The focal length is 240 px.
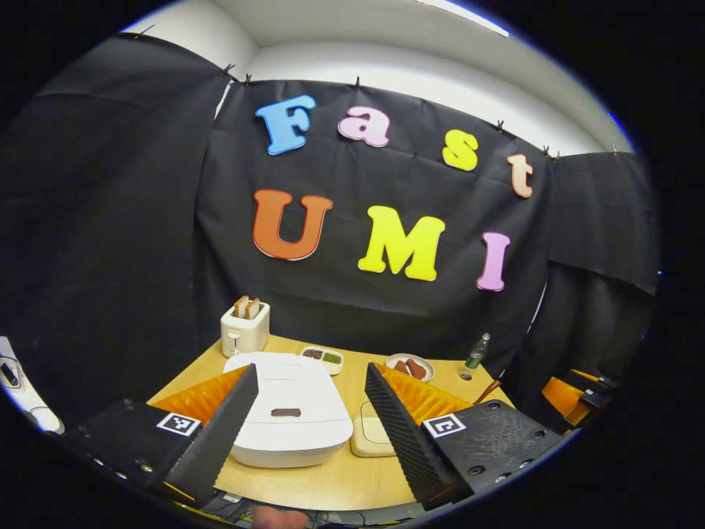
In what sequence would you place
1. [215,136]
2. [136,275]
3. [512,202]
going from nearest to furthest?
[136,275] < [215,136] < [512,202]

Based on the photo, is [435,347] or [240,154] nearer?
[240,154]

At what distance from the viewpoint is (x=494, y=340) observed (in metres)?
0.909

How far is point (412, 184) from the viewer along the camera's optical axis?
87.2cm

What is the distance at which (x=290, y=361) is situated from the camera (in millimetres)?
479

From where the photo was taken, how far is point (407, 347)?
967mm

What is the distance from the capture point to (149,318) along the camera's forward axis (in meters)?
0.613

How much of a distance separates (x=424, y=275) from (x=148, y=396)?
1362 mm

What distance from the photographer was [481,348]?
27.25 inches

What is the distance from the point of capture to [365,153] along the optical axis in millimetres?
846

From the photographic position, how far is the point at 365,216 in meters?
0.884

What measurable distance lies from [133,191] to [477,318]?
146.2 centimetres

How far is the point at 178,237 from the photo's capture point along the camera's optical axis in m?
0.712

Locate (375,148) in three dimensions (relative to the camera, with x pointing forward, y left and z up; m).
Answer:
(0.843, -0.108, 0.530)

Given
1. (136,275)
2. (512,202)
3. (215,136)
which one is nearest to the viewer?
(136,275)

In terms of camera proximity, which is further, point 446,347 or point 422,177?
point 446,347

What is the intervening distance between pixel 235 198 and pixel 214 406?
3.035 ft

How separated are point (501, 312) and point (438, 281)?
1.229 ft

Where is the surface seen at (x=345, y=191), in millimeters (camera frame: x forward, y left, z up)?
(869, 21, 322)

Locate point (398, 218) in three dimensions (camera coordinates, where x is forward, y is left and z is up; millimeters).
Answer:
(892, -183, 203)

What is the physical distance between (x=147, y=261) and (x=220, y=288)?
0.354 m

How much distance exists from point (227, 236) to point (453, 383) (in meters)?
1.066
